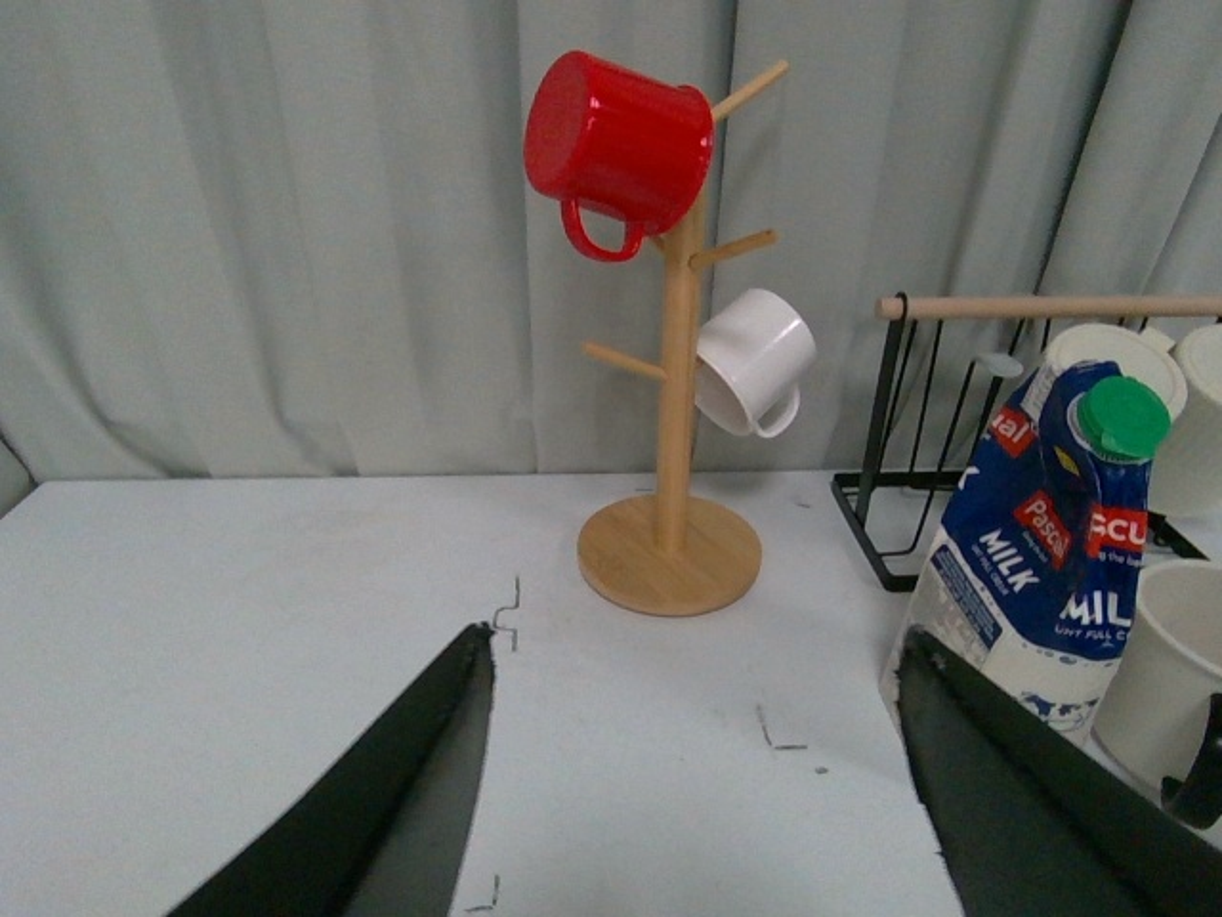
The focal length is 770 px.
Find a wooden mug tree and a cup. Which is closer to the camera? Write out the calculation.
Wooden mug tree: pixel (669, 553), depth ≈ 51.2 cm
Cup: pixel (617, 144), depth ≈ 33.9 cm
Compare the depths: 33.9 < 51.2
Closer: cup
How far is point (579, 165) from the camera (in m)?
0.340
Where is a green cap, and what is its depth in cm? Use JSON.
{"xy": [1121, 415], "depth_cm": 27.4}
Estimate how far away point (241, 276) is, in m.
0.497
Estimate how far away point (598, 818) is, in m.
0.357
